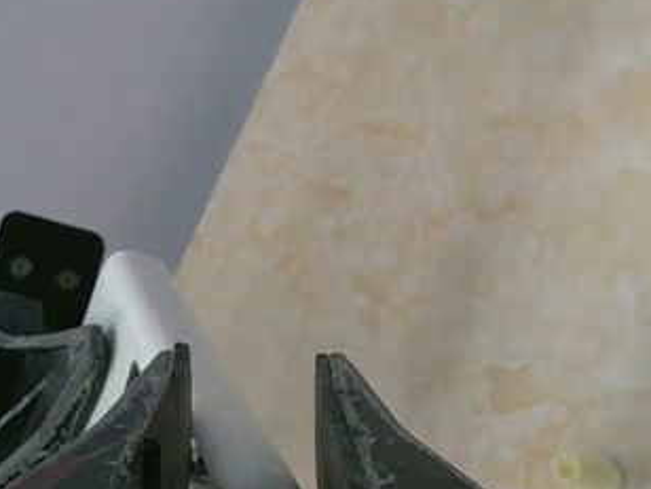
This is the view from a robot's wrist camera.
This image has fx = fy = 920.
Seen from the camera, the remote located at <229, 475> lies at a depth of 14 cm.
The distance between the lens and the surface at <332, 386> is 13 cm.
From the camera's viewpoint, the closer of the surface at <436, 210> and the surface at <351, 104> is the surface at <436, 210>.
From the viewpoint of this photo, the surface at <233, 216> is 71 cm away.
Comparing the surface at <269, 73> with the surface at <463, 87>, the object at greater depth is the surface at <269, 73>.
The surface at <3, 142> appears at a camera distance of 67 cm.
